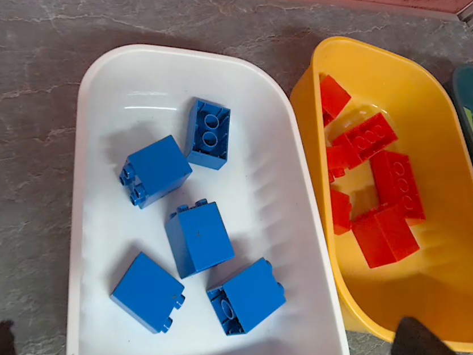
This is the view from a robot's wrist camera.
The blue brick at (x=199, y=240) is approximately 40 mm in width.
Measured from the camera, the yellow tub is 336 mm away.
